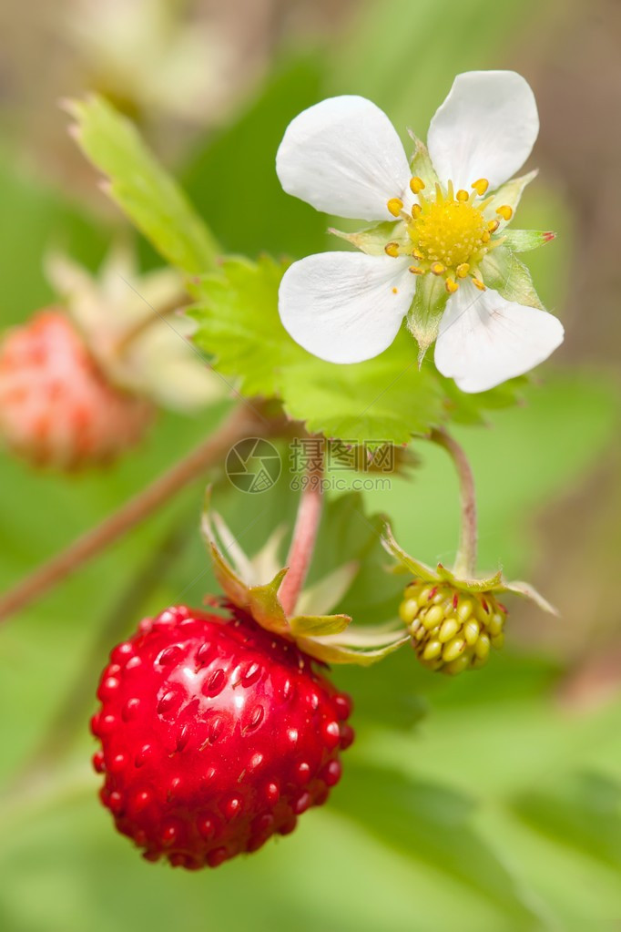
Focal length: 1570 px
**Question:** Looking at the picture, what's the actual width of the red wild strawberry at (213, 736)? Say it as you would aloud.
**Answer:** One centimetre.

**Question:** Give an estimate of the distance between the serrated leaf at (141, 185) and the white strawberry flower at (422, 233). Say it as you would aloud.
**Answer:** Two centimetres.

